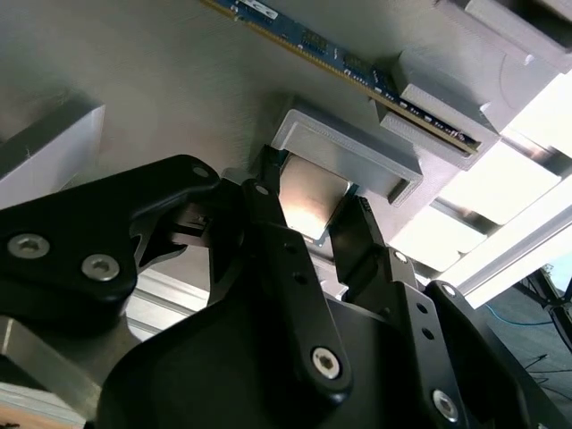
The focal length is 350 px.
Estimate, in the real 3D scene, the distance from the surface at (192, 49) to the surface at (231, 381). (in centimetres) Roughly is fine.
~11 cm.
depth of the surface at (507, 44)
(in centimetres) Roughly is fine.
~11 cm.
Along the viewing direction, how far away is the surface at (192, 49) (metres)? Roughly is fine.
~0.13 m.
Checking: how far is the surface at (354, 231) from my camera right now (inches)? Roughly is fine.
~6 in.
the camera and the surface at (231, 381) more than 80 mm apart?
No.
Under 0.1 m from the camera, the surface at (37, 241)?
Yes.
